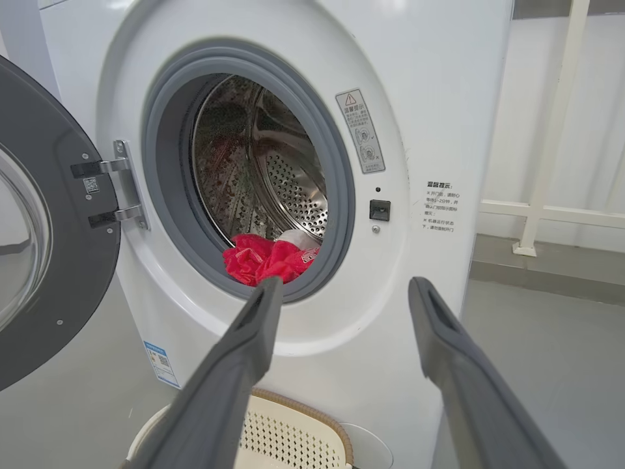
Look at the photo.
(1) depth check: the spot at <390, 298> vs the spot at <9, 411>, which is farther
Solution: The spot at <9, 411>.
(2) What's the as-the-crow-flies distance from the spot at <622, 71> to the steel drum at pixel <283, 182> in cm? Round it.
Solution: Approx. 96 cm.
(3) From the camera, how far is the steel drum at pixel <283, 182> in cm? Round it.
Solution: Approx. 79 cm.
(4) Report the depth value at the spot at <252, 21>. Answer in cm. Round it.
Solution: Approx. 31 cm.
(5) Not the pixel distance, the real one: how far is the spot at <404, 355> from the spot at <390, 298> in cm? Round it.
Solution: Approx. 8 cm.
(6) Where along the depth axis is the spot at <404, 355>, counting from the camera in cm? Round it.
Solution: Approx. 36 cm.
